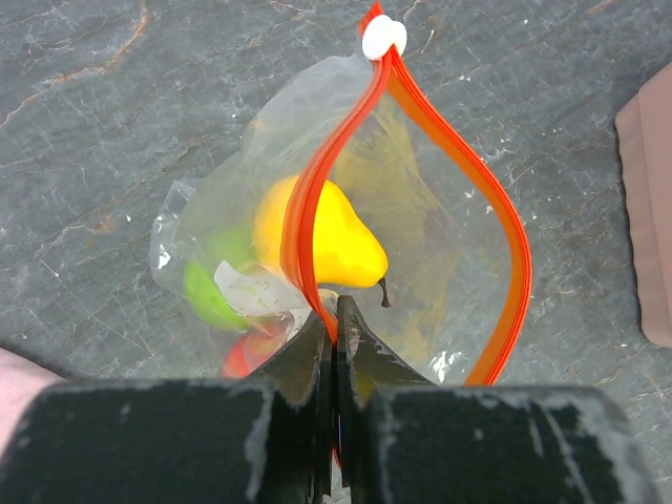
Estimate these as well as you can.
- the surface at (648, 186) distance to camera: 37 cm
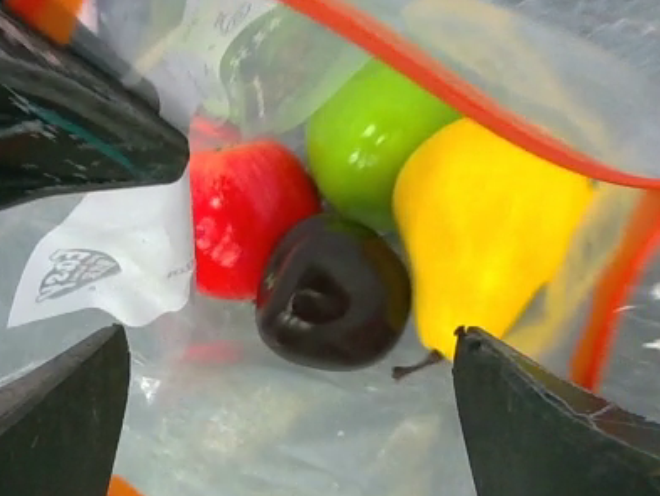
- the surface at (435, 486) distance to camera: 31 cm
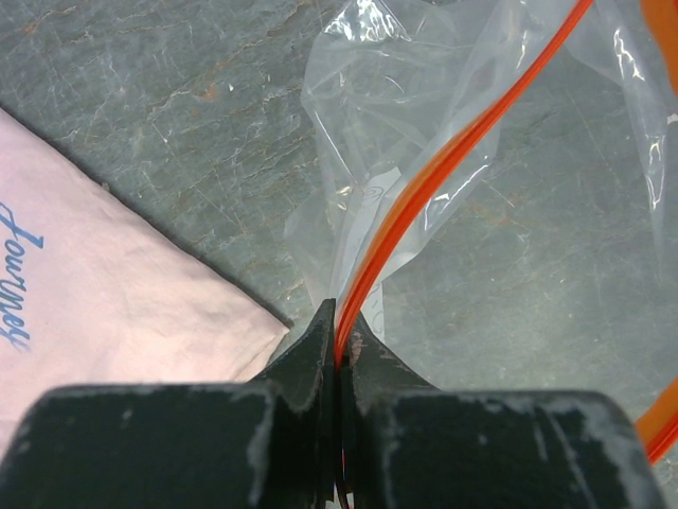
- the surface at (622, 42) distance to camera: 29 cm
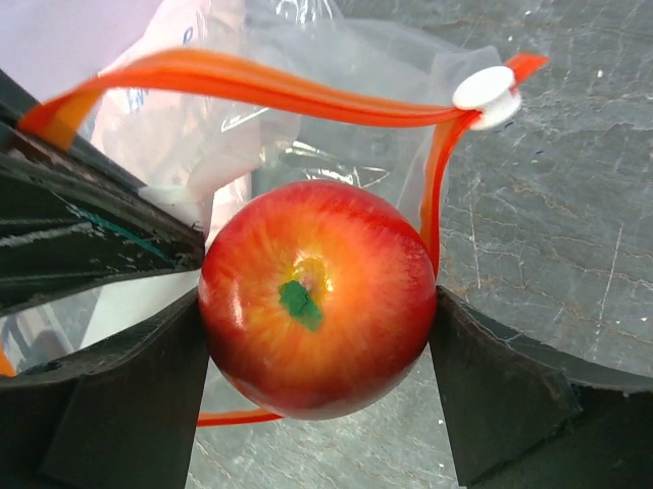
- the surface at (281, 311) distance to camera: 10 cm
